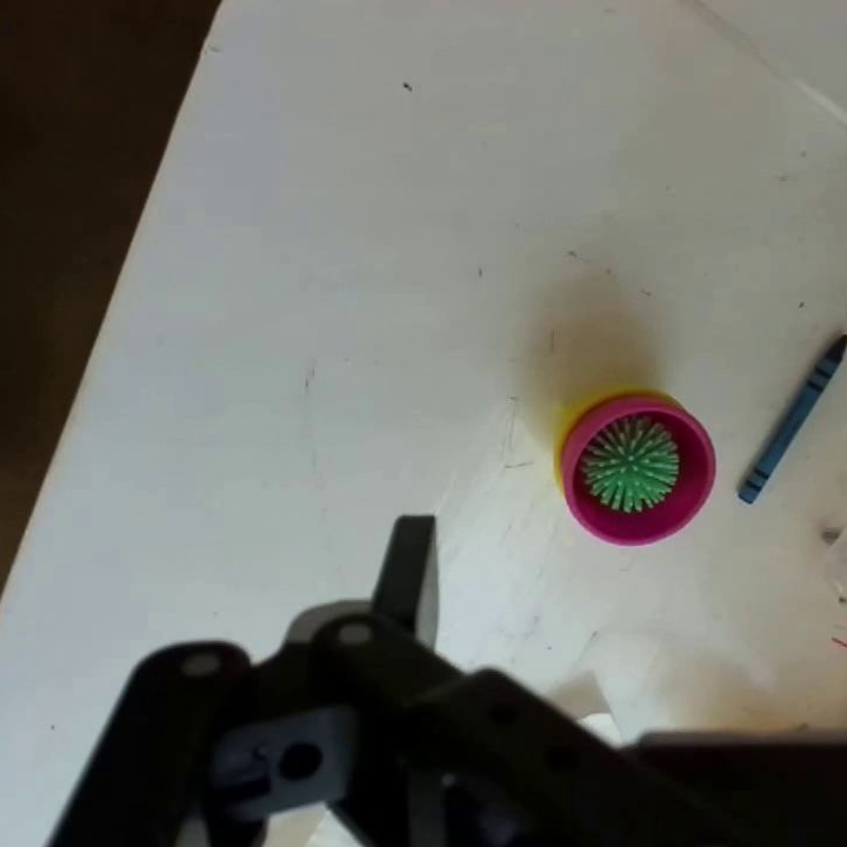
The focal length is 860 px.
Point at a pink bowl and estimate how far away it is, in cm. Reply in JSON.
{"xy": [626, 528], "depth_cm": 34.0}
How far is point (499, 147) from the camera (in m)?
0.328
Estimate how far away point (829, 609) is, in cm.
43.9
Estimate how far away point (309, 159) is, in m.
0.318
